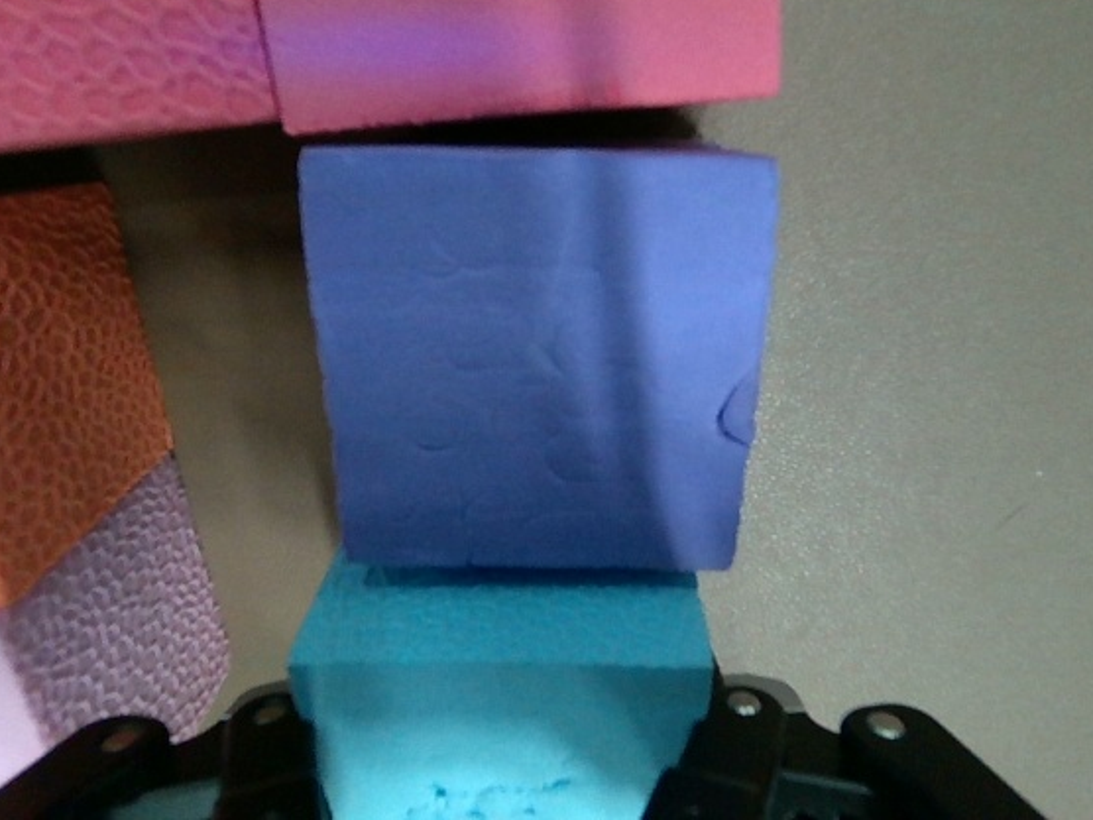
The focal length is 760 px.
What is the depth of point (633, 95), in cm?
9.3
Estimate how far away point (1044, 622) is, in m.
0.181
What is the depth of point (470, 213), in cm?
9.3
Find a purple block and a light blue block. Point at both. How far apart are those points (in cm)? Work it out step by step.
Purple block: pixel (535, 358), depth ≈ 9.9 cm
Light blue block: pixel (494, 691), depth ≈ 10.9 cm
Gap in the image plane ≈ 4.9 cm
Depth gap = 10.9 - 9.9 = 1.0 cm
Total distance = sqrt(gap in the image plane^2 + depth gap^2) = sqrt(4.9^2 + 1.0^2) = 5.0 cm
